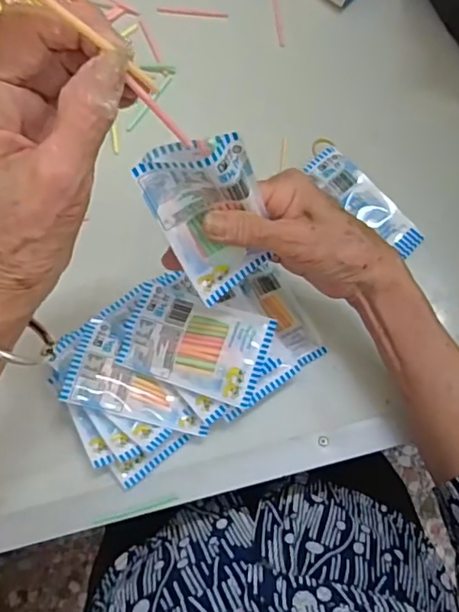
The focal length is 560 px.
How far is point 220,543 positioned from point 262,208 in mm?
262

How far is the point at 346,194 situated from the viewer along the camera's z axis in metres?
0.445

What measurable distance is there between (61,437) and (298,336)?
0.633 feet

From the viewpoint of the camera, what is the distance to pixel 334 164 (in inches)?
17.89

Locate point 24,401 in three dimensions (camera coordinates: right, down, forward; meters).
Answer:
(-0.149, 0.072, 0.437)

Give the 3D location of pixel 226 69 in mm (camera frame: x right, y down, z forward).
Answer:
(0, -218, 532)

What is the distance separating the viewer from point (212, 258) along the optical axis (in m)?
0.351

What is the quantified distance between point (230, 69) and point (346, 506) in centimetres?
41.0

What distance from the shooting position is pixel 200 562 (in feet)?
1.383

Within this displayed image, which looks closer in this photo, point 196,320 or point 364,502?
point 196,320

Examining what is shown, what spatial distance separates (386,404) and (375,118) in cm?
25.4

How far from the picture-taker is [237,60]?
529 millimetres

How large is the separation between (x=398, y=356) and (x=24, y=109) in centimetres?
24.9

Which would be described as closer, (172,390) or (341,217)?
(341,217)

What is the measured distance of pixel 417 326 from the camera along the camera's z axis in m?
0.344

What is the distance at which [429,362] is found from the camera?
34.5 centimetres

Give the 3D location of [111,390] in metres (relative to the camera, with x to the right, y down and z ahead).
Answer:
(-0.081, 0.060, 0.407)

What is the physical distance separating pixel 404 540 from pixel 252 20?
0.484 meters

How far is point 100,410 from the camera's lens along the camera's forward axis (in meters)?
0.405

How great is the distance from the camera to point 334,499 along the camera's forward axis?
485mm

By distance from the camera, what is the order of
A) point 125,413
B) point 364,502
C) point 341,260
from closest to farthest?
1. point 341,260
2. point 125,413
3. point 364,502

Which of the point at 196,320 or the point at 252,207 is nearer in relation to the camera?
the point at 252,207

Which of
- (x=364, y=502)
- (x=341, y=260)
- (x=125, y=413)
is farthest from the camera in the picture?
(x=364, y=502)
